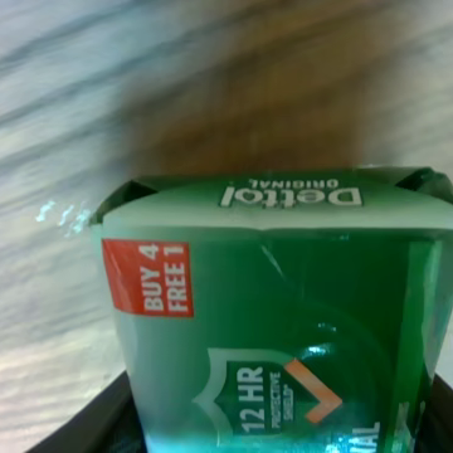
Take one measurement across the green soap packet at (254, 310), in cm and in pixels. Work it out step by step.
Physical size ≈ 5.1 cm
Edges: (113, 310), (451, 310)
Size in pixels = 451 − 113 = 338 px
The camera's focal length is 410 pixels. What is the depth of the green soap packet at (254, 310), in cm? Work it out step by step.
Distance = focal length × physical size ÷ size in pixels = 410 × 5.1 ÷ 338 = 6.2 cm
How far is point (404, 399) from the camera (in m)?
0.066
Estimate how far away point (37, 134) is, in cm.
9.8
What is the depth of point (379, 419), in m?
0.067
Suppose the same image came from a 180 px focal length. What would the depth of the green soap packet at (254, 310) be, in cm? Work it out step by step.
Distance = focal length × physical size ÷ size in pixels = 180 × 5.1 ÷ 338 = 2.7 cm
